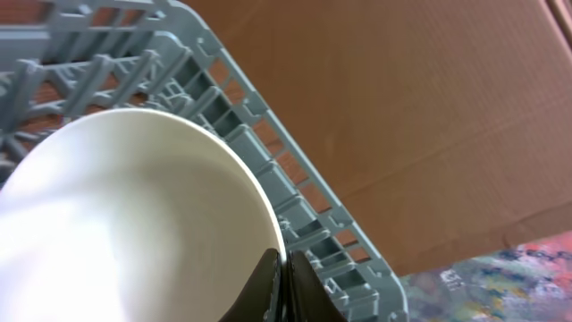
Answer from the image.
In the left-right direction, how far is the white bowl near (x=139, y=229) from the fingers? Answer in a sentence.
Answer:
The off-center distance of the white bowl from the gripper centerline is 66 millimeters left.
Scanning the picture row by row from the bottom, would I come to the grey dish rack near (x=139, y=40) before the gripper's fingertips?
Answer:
No.
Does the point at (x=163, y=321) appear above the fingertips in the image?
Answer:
No.
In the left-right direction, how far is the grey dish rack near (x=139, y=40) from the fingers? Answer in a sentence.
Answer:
The off-center distance of the grey dish rack from the gripper centerline is 170 millimeters left.
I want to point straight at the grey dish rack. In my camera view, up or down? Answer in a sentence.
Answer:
For the jaws to point directly at the grey dish rack, the camera frame direction is up.
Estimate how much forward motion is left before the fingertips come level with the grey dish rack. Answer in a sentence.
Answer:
The fingertips would draw even with the grey dish rack after a forward move of 290 millimeters.
